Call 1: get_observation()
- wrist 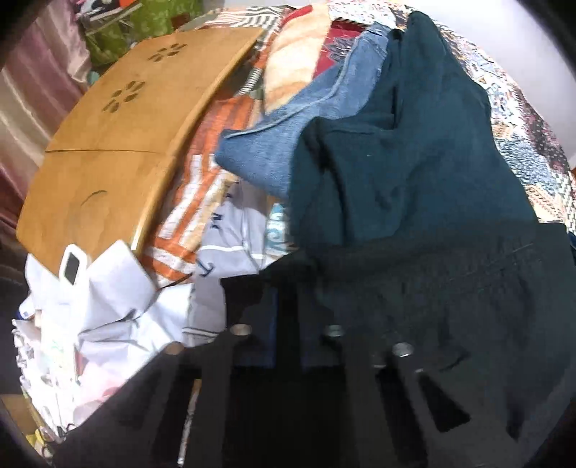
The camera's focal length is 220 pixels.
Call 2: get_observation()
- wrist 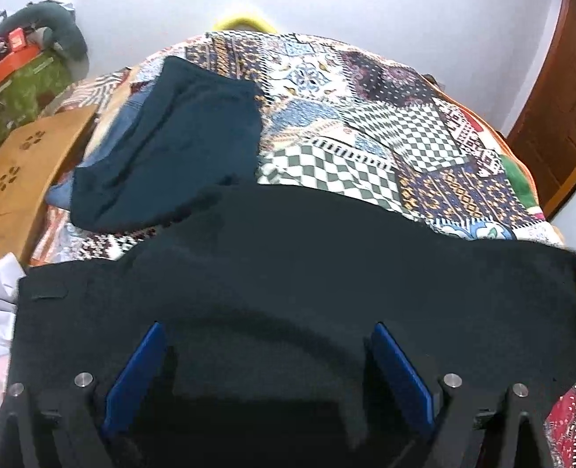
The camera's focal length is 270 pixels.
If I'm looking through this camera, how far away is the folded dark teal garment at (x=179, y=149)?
337 millimetres

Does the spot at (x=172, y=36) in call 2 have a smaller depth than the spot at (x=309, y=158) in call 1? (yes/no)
no

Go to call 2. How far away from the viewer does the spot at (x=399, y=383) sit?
78 millimetres

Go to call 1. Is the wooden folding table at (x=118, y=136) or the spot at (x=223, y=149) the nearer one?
the spot at (x=223, y=149)

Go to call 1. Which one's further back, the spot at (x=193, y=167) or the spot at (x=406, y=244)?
the spot at (x=193, y=167)

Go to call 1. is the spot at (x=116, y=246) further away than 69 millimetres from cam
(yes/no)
yes

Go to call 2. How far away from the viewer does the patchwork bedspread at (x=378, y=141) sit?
364 millimetres

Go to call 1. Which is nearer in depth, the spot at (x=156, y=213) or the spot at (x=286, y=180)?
the spot at (x=286, y=180)

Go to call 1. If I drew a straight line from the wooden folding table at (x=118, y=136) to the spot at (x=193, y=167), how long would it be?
111 millimetres

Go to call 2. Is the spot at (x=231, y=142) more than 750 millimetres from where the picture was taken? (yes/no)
no

